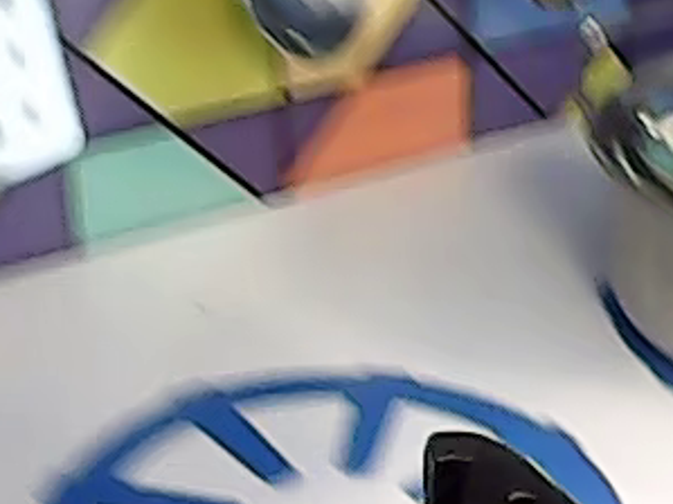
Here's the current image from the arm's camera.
In this image, the depth of pixel (109, 39) is roughly 32 centimeters.
The depth of pixel (259, 124) is 36 centimeters.
From the camera's viewpoint, the closer of pixel (523, 367) and pixel (307, 228) is pixel (523, 367).
